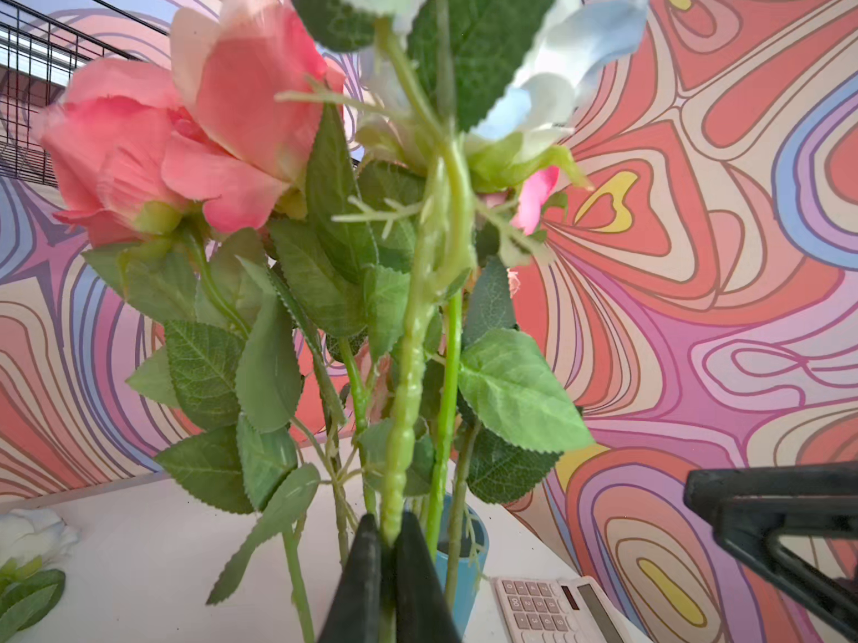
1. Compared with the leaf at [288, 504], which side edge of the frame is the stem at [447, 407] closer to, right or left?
right
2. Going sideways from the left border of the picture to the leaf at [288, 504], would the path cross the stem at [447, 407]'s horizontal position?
no
